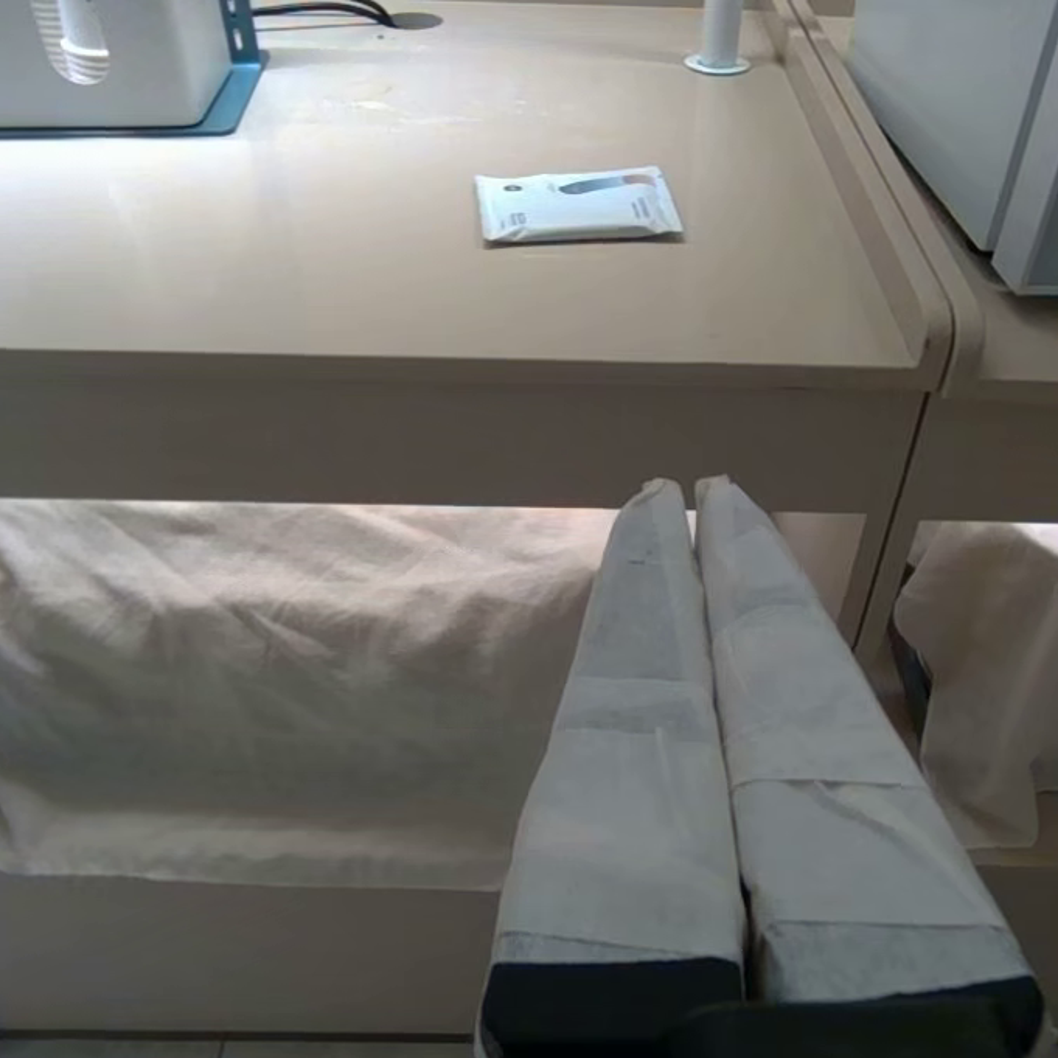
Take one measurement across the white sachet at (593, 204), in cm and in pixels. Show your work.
True span ≈ 12.2 cm
Endpoints: (481, 211), (671, 200)
Apparent span = sqrt((671 - 481)^2 + (211 - 200)^2) = 190 px
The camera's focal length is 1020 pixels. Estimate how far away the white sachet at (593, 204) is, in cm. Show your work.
Depth = focal length * true span / apparent span = 1020 * 12.2 / 190 = 65.5 cm
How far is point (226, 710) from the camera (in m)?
0.863
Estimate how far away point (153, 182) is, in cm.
67.7
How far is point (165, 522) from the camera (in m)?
0.871
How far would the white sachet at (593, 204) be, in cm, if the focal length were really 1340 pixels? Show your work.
Depth = focal length * true span / apparent span = 1340 * 12.2 / 190 = 86.0 cm
